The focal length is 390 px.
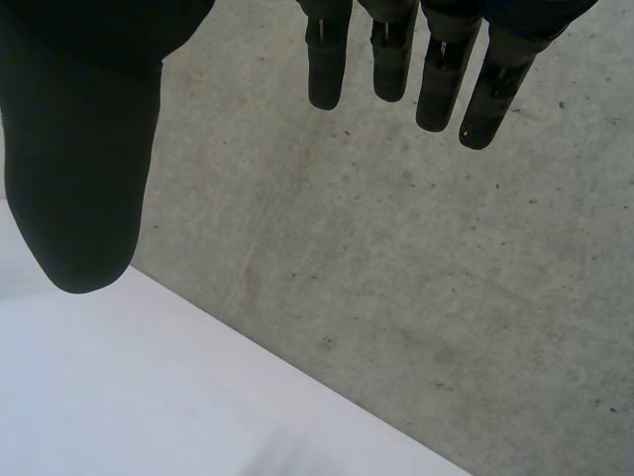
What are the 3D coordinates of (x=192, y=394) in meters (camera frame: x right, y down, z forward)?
(-0.166, 0.219, 0.534)

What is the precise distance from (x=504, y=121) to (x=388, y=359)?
43.9 cm

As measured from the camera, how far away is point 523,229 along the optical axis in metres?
0.62

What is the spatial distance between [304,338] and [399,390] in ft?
0.62

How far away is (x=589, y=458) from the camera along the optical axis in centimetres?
60.3

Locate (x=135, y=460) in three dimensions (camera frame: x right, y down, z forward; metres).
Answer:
(-0.184, 0.233, 0.399)

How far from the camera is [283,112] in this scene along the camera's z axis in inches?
28.35

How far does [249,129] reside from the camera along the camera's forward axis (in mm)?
740

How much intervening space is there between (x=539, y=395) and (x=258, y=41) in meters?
0.78

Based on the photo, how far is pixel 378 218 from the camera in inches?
26.74

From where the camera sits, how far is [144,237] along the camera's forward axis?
2.669ft

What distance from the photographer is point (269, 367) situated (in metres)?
0.69

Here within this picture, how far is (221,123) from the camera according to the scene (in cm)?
75.5

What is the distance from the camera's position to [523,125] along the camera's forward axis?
2.008ft

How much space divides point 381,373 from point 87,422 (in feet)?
1.49

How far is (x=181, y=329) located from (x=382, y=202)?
41.3 cm

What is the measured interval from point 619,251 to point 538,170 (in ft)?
0.55

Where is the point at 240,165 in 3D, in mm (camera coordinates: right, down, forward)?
(-140, -133, 748)
